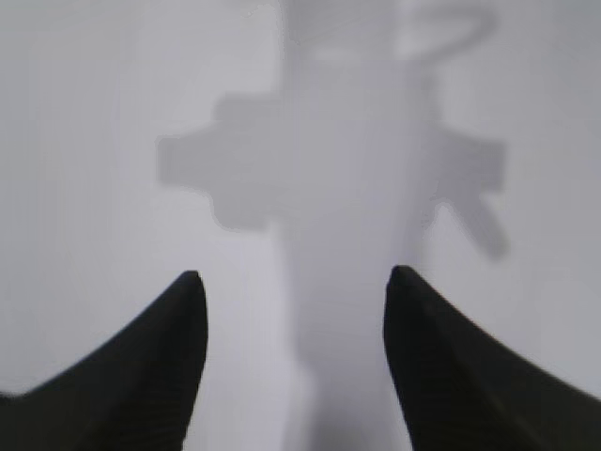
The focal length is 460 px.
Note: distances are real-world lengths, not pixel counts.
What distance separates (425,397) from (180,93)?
0.427ft

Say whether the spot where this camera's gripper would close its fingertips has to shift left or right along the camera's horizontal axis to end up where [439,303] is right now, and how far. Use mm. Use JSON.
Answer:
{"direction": "right", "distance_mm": 30}

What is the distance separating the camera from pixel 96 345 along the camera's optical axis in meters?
0.18

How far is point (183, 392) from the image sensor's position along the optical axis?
0.10 meters

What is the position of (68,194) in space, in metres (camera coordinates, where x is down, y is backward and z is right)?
(-0.005, -0.171, -0.087)

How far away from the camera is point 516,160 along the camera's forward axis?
17.0cm

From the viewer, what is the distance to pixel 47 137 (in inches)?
6.65

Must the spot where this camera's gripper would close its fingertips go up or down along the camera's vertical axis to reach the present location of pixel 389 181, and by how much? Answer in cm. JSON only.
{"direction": "up", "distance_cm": 3.5}

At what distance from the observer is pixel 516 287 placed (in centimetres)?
17.5

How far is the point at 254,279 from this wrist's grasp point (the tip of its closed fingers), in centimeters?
5.6

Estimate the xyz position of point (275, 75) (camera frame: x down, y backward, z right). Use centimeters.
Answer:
(-4.8, -16.8, -1.0)

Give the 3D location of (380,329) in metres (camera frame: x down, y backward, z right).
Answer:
(0.047, -0.178, 0.030)

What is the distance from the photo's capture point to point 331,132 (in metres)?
0.17

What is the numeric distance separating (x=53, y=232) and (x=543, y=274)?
18.4cm

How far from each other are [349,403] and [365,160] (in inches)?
3.74

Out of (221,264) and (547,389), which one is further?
(221,264)

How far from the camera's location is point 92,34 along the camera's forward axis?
6.54 inches

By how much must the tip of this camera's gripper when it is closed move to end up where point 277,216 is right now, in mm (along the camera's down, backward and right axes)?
(-22, -52, -8)

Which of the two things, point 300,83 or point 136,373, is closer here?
point 136,373

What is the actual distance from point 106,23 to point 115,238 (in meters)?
0.08

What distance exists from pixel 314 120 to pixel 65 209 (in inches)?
3.85

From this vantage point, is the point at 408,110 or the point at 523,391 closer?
the point at 523,391

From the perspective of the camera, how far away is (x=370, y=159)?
0.560ft

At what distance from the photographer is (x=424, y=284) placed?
0.11 m
